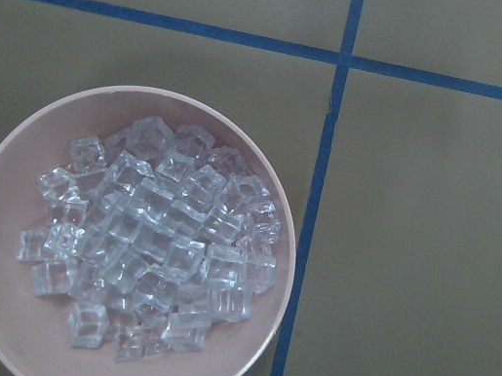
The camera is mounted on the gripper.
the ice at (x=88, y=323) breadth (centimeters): 2.7
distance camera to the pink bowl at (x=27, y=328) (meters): 0.298
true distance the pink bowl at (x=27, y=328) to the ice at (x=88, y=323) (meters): 0.037
